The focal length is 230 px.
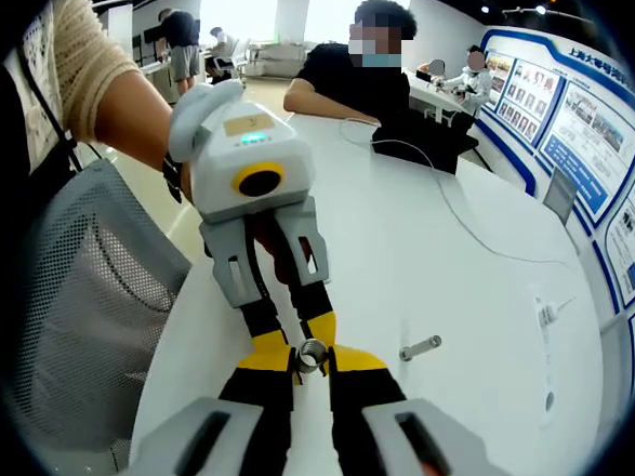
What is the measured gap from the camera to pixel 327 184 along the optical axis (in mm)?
367

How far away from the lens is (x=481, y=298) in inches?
10.50

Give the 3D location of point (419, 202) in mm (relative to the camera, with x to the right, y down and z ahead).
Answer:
(183, -63, 379)

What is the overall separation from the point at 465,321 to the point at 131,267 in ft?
1.462

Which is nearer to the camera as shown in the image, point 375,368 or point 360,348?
point 375,368

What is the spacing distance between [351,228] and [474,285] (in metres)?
0.210

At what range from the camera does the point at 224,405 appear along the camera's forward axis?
4.9cm

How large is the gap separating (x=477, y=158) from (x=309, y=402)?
3772 millimetres

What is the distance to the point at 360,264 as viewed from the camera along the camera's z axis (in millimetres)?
276

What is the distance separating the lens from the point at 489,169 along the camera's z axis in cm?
242.2

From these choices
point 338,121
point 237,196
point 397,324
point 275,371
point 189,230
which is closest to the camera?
point 275,371

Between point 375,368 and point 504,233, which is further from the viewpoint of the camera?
point 504,233

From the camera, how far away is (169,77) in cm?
217.5

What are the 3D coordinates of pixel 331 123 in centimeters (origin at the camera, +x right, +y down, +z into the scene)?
(3.8, -29.9, 54.5)

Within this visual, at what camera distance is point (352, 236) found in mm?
303

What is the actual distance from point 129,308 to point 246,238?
0.730 ft

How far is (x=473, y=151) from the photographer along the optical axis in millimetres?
2823

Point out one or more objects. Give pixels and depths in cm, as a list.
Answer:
- spring (312, 354): 12.1 cm
